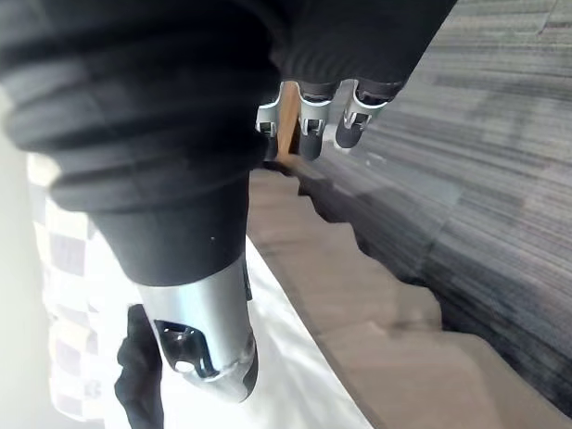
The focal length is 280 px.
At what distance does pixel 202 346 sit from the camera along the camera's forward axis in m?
0.067

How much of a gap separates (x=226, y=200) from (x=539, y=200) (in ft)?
2.036

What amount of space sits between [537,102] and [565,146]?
87mm

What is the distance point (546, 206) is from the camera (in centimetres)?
48.6

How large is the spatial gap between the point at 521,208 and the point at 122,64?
2.105 feet

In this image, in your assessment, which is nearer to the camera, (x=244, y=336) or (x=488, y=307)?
(x=244, y=336)

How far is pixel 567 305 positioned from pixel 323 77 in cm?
62.4

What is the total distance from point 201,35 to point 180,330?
6.1cm

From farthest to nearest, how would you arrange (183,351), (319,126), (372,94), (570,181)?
(570,181)
(319,126)
(372,94)
(183,351)

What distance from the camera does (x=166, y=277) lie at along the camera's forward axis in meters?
0.060

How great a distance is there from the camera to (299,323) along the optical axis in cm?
31.4

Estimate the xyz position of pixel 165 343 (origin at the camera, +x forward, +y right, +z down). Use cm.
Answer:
(6.7, -3.0, 3.2)

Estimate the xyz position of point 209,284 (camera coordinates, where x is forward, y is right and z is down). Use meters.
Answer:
(0.065, -0.018, 0.017)

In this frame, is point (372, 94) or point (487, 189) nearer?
point (372, 94)

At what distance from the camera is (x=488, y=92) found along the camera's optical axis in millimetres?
531

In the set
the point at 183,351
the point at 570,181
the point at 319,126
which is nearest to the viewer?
the point at 183,351

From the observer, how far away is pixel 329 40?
0.074 meters

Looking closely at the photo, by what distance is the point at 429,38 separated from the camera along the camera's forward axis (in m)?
0.086

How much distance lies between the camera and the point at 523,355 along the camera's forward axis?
0.506 metres

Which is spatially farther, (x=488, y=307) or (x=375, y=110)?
(x=488, y=307)

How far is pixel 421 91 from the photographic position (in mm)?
607

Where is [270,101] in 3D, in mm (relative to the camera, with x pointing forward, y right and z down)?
(65, -4, -26)

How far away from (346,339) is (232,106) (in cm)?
30.9
